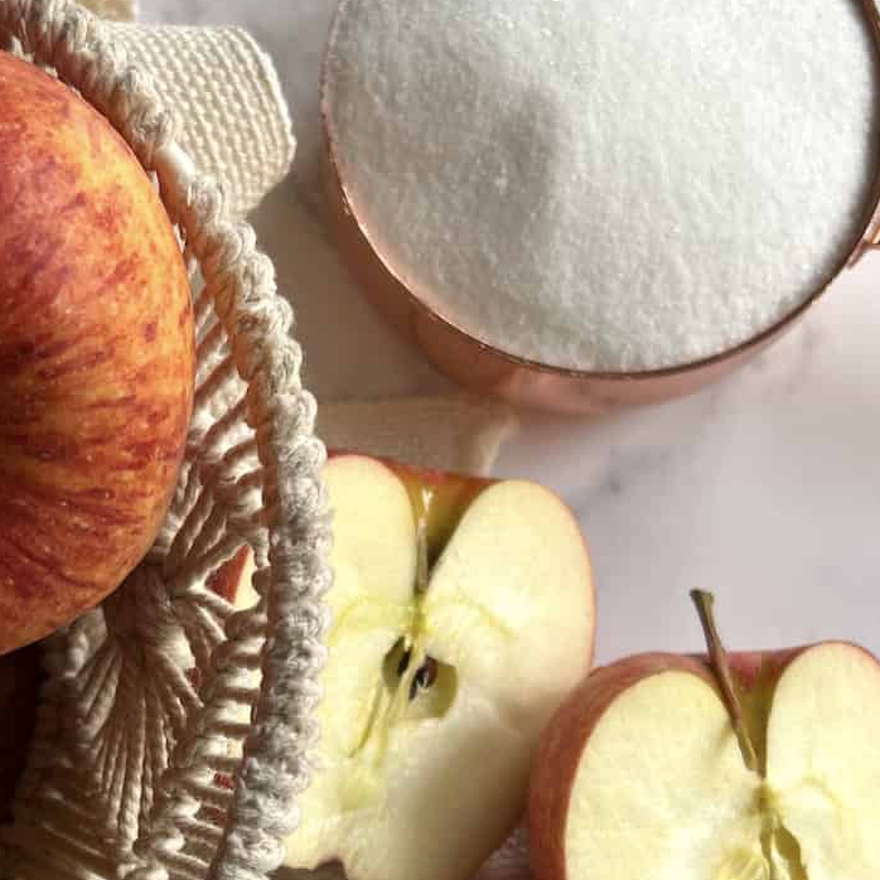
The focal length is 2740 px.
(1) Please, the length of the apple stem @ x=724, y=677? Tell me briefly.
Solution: It's 2.4 cm long.
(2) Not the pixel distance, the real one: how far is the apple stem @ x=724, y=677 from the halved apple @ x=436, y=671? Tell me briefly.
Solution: roughly 3.7 cm
